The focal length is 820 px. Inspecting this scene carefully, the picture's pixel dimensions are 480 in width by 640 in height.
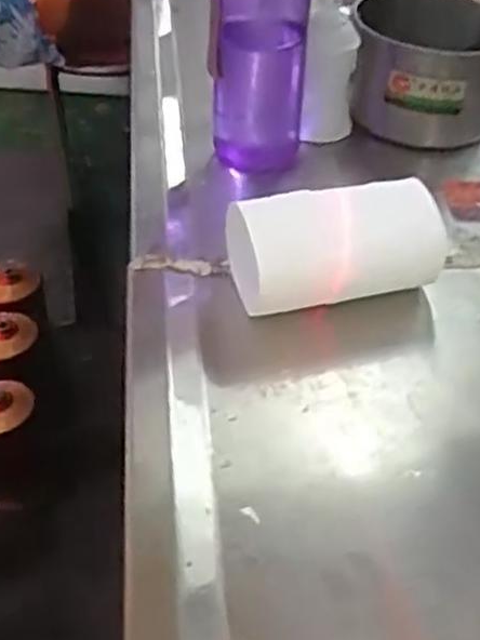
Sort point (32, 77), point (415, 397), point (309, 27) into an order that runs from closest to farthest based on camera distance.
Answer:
point (415, 397), point (309, 27), point (32, 77)

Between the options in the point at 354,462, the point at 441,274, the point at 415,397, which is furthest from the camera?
the point at 441,274

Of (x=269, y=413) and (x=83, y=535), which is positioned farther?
(x=83, y=535)

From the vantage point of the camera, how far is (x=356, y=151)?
695mm

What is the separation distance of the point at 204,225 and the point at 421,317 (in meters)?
0.218

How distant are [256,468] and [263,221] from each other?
16.2cm

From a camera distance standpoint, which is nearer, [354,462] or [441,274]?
[354,462]

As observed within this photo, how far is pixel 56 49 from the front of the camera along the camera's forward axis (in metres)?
1.356

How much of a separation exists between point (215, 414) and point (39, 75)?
1811 mm

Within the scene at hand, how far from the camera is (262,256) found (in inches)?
20.37

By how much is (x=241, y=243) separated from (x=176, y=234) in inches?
6.88

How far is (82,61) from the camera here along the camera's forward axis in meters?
1.422

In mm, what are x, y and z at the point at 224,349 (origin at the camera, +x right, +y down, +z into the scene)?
(-10, 18, 513)

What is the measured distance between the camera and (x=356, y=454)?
1.450 ft

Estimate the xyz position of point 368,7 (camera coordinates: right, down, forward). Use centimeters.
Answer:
(11.3, -27.5, 70.1)

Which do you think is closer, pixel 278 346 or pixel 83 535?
pixel 278 346

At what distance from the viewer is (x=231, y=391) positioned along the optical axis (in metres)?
0.487

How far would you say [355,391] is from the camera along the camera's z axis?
48.4cm

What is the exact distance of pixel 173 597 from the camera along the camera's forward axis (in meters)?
0.372

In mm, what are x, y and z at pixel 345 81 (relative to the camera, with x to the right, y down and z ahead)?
(89, -201, 676)

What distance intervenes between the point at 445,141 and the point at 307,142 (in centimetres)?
12.0

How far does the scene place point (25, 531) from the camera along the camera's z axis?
3.502ft

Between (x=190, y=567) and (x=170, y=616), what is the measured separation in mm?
28
